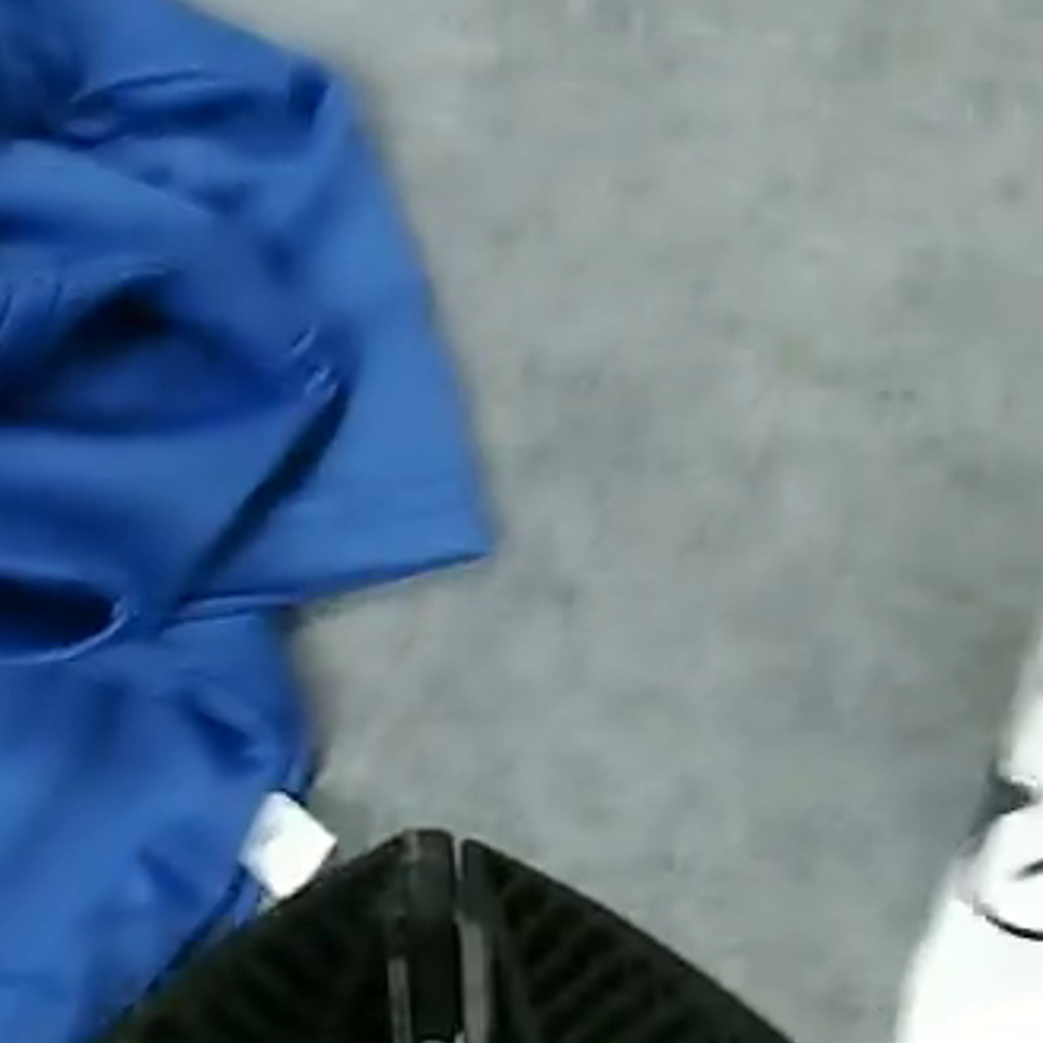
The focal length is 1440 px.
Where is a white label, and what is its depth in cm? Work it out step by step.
Location: (290, 844)
Edges: (258, 875), (310, 815)
Apparent span = √((310 - 258)² + (875 - 815)²) = 79 px
Actual span ≈ 1.4 cm
Distance from the camera = focal length × actual span / apparent span = 1440 × 1.4 / 79 = 25.5 cm
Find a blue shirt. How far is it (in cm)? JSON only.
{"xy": [20, 510], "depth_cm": 22.9}
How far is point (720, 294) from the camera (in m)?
0.27
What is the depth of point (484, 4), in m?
0.27
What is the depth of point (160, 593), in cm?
24.3
